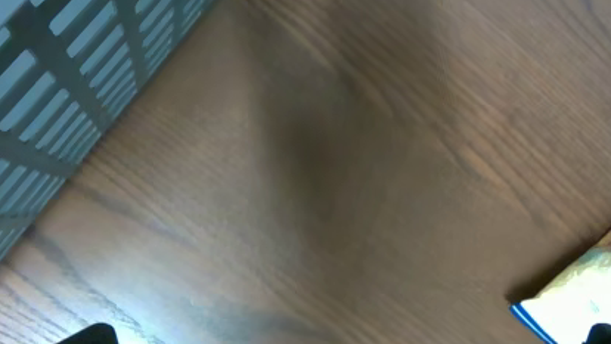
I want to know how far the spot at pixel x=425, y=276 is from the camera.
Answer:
about 398 mm
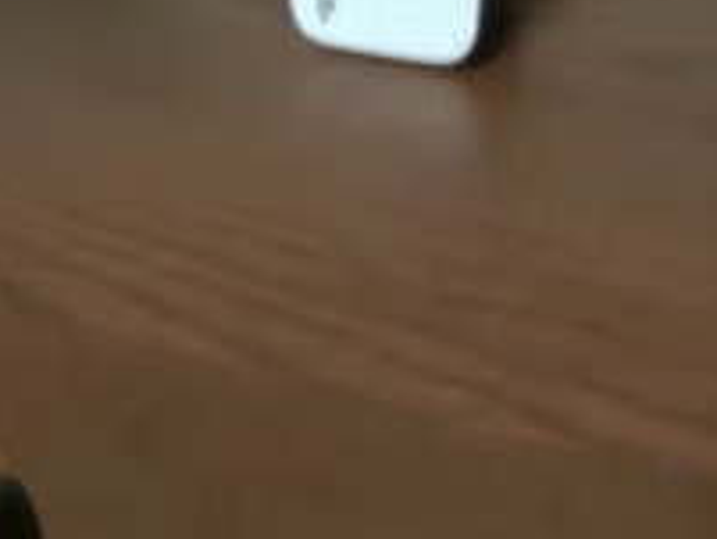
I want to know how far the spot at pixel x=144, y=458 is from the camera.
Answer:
about 337 mm
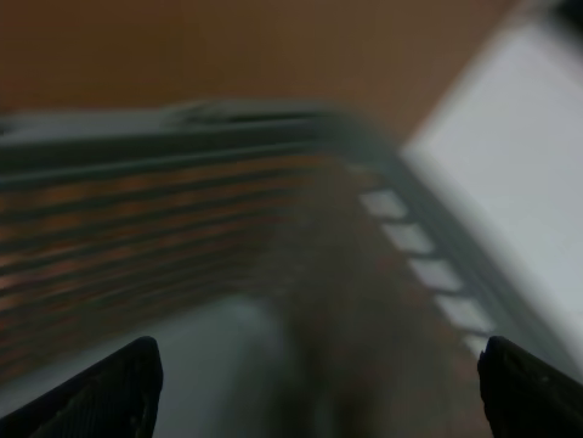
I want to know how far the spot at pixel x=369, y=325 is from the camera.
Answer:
about 351 mm
